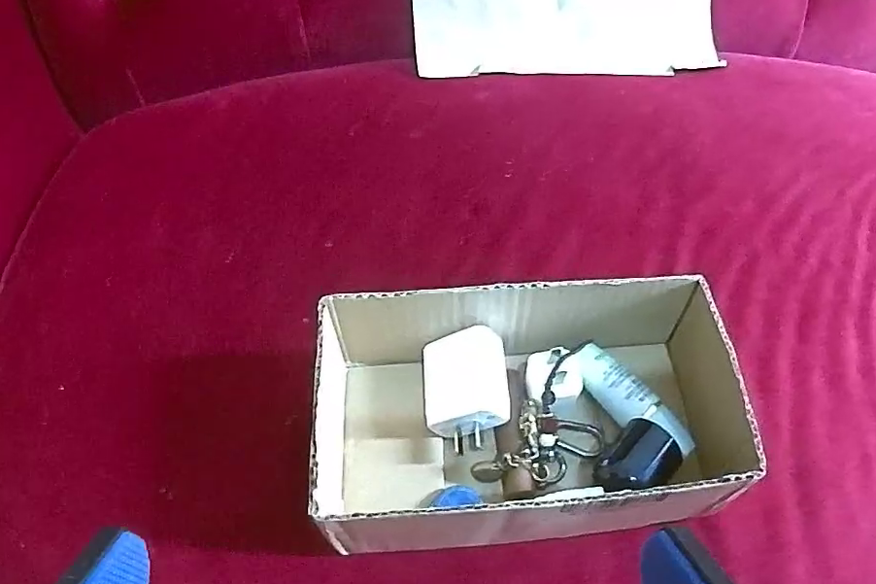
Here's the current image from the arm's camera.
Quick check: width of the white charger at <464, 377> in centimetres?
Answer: about 4.6 cm
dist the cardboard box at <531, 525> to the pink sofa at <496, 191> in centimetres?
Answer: about 24.8 cm
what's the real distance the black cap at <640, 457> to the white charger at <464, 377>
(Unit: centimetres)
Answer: about 10.0 cm
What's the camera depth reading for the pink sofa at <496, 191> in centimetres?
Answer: about 41.7 cm
